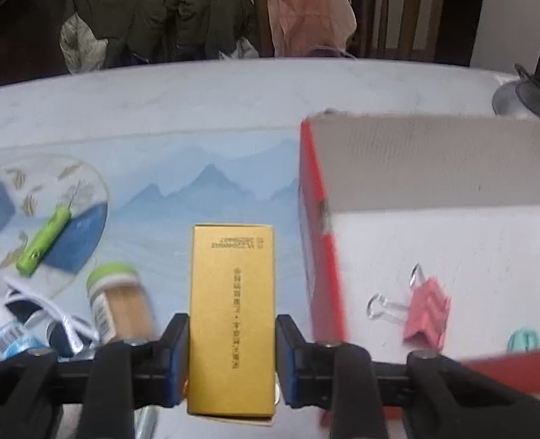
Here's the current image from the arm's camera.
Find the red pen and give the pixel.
not visible

How far from the camera would you say the pink clip is?
~12.9 in

The green-capped jar — depth?
~12.5 in

Any green pen in view?
yes

